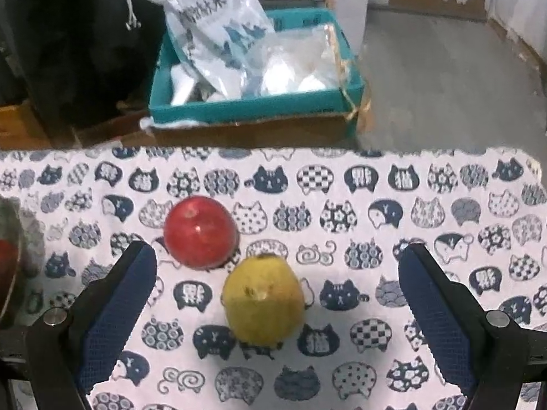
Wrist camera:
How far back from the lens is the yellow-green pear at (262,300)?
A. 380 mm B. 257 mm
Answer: B
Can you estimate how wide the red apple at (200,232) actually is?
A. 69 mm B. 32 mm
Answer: A
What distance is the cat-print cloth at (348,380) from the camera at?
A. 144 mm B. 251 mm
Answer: B
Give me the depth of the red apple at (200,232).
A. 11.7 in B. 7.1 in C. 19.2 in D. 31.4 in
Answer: A
